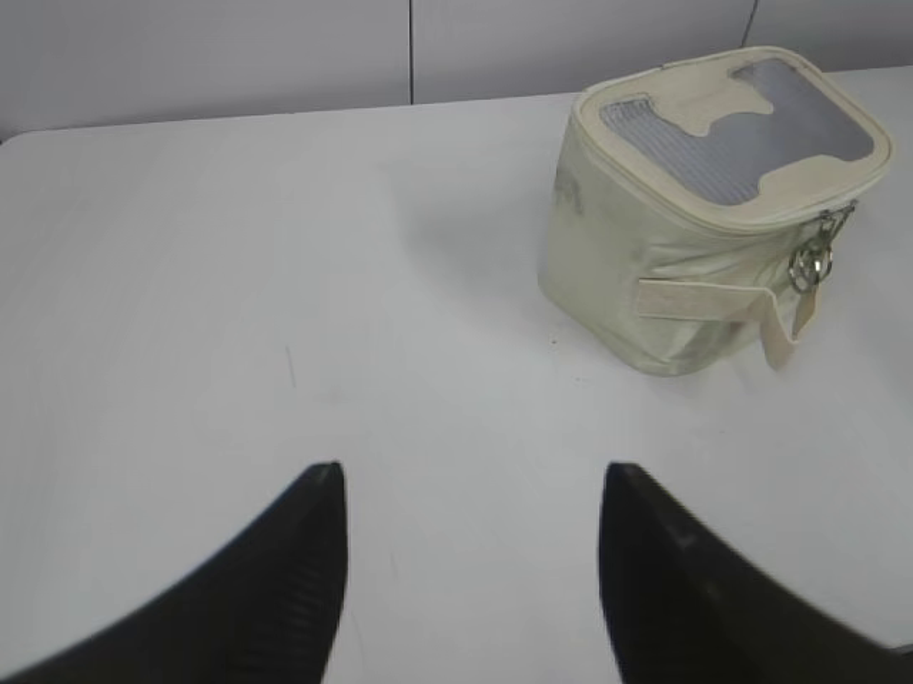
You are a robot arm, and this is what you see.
Input: Fingertips to the pulls near (813,260), what's the distance (inches)?
Output: 16.0
